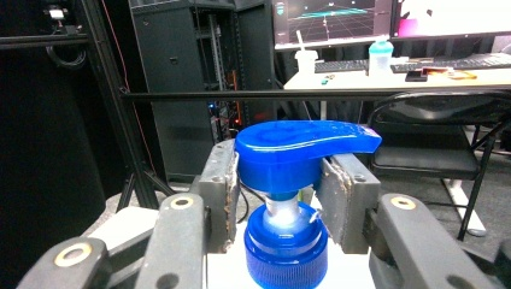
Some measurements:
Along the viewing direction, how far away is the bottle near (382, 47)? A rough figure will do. 40 in.
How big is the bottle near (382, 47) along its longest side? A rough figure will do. 6 in.
